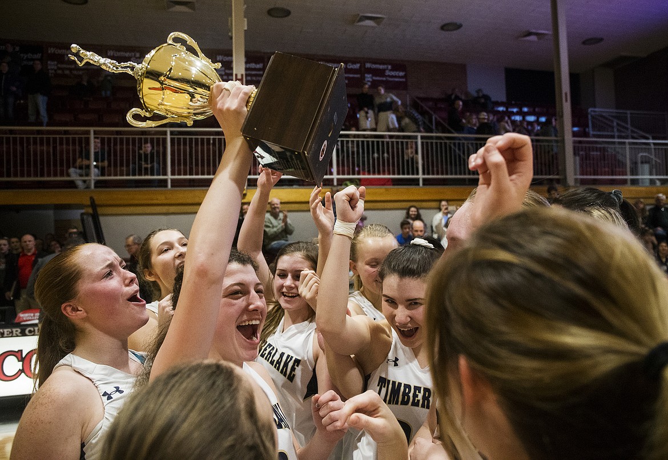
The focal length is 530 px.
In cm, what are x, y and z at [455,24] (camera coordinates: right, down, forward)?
(266, -447, 1159)

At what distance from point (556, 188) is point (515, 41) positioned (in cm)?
622

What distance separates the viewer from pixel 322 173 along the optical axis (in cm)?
141

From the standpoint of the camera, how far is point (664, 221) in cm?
889

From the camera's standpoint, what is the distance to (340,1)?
10.3 m

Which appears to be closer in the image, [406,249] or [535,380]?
[535,380]

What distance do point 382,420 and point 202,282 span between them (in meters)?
0.66

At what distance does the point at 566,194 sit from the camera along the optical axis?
2.13 metres

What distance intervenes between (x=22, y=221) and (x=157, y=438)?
10.2m

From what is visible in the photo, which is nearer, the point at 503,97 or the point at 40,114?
the point at 40,114

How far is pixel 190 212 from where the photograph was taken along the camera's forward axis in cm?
873

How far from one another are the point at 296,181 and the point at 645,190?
7.06 meters

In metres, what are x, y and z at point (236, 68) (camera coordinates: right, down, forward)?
(-1.10, -1.81, 5.96)

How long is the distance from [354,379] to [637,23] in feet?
43.0

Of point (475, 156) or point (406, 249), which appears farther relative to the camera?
point (406, 249)

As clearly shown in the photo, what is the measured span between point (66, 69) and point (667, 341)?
13.0 meters

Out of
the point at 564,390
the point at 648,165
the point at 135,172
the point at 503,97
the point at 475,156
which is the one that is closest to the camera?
the point at 564,390

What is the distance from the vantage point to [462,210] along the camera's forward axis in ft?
5.19

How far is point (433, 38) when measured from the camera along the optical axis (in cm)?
1233

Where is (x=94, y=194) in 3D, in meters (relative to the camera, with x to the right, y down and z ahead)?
(-3.81, -0.57, 8.46)

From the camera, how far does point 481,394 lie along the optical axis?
737 millimetres

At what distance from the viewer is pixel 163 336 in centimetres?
184

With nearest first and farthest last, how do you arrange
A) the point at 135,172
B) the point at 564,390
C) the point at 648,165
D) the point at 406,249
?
the point at 564,390, the point at 406,249, the point at 135,172, the point at 648,165
